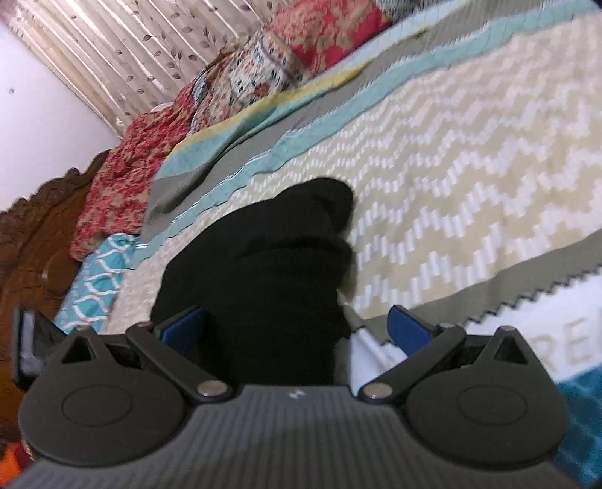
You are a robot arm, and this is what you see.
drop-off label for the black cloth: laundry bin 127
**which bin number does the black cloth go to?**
It goes to laundry bin 127.

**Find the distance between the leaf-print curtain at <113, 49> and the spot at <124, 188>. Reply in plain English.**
Roughly 89.3 cm in a straight line.

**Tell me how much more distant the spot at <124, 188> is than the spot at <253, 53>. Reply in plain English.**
Around 32.2 cm, I think.

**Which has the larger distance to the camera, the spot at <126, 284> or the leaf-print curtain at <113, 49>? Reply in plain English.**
the leaf-print curtain at <113, 49>

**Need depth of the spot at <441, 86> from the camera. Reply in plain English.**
About 23.1 cm from the camera.

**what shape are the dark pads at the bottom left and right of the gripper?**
They are rounded, roughly like discs.

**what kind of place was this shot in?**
It looks like a bedroom, with the camera facing a bed.

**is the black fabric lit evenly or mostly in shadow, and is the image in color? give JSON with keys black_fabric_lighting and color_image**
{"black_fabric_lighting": "mostly in shadow", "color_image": true}

